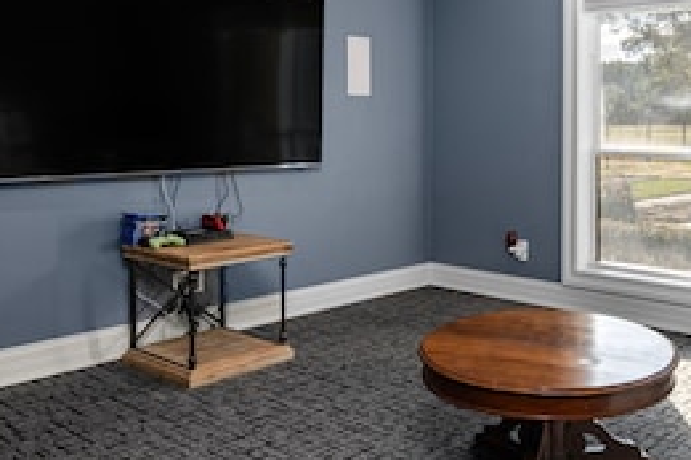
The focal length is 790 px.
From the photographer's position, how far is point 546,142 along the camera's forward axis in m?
4.97

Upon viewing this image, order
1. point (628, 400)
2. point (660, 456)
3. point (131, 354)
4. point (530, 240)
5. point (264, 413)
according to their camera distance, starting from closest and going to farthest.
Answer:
point (628, 400) → point (660, 456) → point (264, 413) → point (131, 354) → point (530, 240)

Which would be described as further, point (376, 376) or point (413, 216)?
point (413, 216)

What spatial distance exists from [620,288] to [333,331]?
174 centimetres

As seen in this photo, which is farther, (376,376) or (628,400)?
(376,376)

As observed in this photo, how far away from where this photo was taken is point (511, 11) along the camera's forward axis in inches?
200

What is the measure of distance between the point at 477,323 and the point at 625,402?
86 centimetres

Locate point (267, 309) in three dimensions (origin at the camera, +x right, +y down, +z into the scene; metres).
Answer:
(-0.43, 0.45, 4.99)

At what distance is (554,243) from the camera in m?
5.00

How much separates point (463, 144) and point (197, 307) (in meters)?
2.15

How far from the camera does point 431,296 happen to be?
216 inches

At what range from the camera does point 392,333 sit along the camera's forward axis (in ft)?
15.3

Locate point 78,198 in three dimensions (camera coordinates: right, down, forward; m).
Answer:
(-1.28, -0.19, 4.27)

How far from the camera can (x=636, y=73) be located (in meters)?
4.61

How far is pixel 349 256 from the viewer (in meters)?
5.38

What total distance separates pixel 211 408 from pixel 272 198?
5.22 ft

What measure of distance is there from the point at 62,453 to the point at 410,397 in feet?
4.45

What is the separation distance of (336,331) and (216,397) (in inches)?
43.0

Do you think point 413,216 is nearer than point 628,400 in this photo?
No

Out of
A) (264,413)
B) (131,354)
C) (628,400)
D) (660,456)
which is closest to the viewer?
(628,400)

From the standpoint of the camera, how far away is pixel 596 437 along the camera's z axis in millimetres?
2892

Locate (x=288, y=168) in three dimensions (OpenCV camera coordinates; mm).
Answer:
(-320, -390, 4980)

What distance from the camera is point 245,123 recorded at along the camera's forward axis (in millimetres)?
4652
